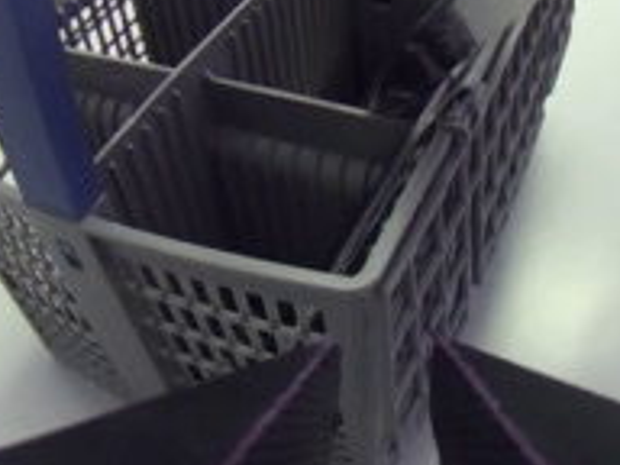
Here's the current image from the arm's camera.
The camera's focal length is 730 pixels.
How far is the surface at x=33, y=305 beyond the surface at x=98, y=308 as seen from the camera in meters?

by 0.048 m

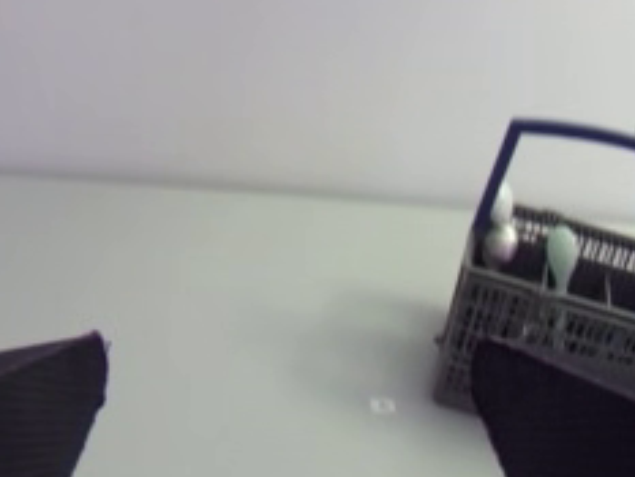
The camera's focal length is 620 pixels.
How far is the surface at x=431, y=77 beyond the surface at x=600, y=284 as seen from the camera in meters?

by 0.287 m

